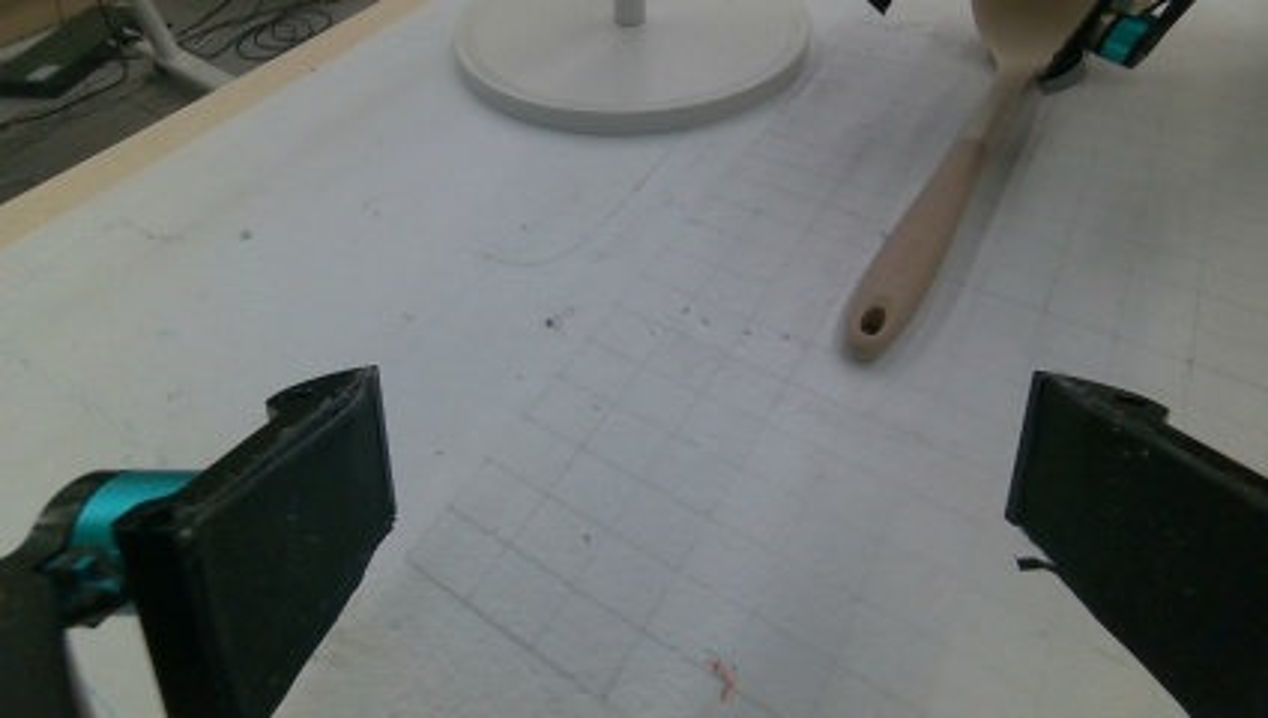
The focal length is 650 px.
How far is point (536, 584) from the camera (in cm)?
18.6
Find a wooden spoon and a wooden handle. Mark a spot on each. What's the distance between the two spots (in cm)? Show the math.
Wooden spoon: at (1015, 46), depth: about 34.5 cm
Wooden handle: at (892, 291), depth: about 23.5 cm
Offset in the image plane: about 18.2 cm
Depth offset = 34.5 - 23.5 = 11.0 cm
Distance = sqrt(offset in the image plane^2 + depth offset^2) = sqrt(18.2^2 + 11.0^2) = 21.3 cm
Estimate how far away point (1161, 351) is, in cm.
23.2
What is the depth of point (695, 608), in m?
0.180
